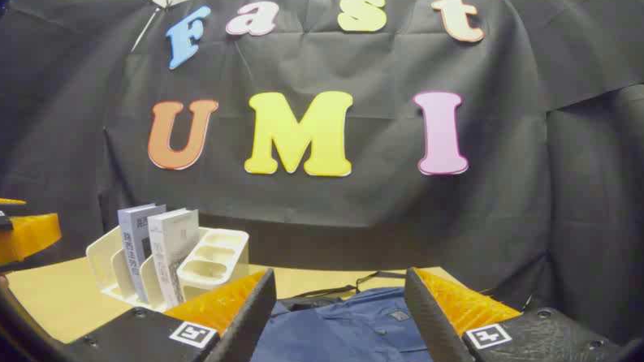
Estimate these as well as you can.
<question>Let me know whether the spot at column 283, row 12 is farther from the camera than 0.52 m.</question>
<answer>yes</answer>
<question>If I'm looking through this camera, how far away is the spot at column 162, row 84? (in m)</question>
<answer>0.897 m</answer>
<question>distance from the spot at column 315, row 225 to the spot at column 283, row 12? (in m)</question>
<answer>0.940 m</answer>
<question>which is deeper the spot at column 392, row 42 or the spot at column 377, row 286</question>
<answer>the spot at column 392, row 42</answer>
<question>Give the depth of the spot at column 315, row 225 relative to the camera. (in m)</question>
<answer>0.804 m</answer>
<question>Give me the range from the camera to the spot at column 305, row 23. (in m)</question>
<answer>0.860 m</answer>
